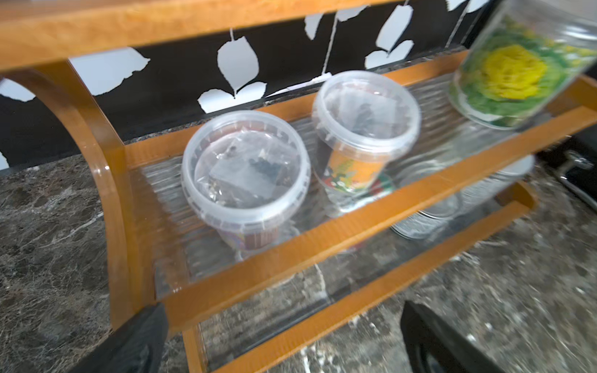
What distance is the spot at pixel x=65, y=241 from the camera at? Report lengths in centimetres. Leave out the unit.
30.5
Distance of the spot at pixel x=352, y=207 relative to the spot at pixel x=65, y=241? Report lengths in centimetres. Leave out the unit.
36.7
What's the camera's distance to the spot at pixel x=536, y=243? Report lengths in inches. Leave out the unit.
14.9
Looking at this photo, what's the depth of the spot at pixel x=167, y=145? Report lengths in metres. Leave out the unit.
0.206
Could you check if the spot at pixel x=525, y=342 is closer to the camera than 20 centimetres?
No.
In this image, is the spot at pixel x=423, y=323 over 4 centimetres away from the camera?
Yes.
